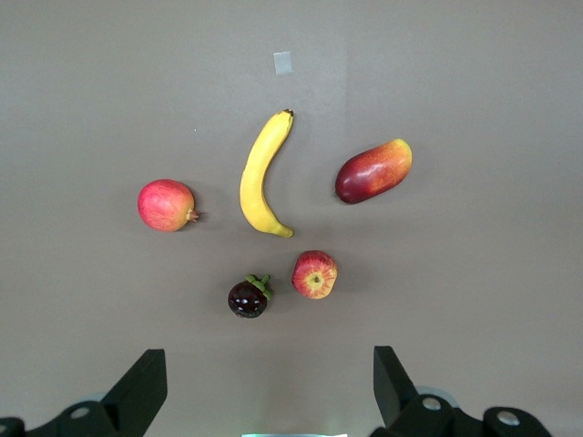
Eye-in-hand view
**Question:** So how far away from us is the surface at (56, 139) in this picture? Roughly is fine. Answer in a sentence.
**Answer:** Relative to the camera, the surface at (56, 139) sits at a depth of 21 in.

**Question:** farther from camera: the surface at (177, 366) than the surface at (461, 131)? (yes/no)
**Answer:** Yes

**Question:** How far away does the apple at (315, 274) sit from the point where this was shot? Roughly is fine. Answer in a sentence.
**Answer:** The apple at (315, 274) lies at roughly 20 in from the camera.

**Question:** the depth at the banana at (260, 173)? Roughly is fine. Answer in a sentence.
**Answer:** The banana at (260, 173) appears at a camera distance of 20 in.

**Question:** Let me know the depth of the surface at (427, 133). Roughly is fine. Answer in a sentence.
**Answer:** The distance between the camera and the surface at (427, 133) comes out to 21 in.

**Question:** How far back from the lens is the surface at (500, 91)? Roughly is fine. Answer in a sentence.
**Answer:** The distance between the lens and the surface at (500, 91) is 20 in.

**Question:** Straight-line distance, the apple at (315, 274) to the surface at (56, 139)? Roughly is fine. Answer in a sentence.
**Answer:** The direct distance between the apple at (315, 274) and the surface at (56, 139) works out to 17 in.

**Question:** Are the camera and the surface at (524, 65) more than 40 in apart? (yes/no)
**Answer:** No

